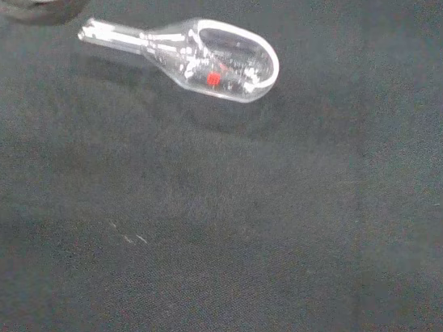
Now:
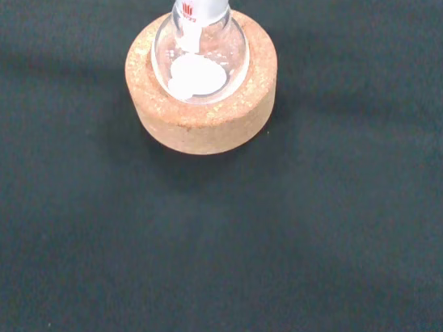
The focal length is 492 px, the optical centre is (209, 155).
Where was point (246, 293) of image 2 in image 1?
out of view
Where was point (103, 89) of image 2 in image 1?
out of view
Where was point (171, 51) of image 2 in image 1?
out of view
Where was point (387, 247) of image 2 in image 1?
out of view
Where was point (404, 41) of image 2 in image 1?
[54, 206]
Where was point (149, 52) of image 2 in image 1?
out of view
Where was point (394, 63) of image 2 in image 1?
[30, 238]
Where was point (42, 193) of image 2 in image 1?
out of view
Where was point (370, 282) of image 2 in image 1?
out of view
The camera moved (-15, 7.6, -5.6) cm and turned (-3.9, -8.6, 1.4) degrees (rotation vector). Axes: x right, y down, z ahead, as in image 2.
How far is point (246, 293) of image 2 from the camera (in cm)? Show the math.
In image 1: out of view, so can't triangulate
Estimated depth ≈ 22.9 cm
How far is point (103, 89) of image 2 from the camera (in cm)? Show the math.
In image 1: out of view, so can't triangulate
Estimated depth ≈ 28.7 cm
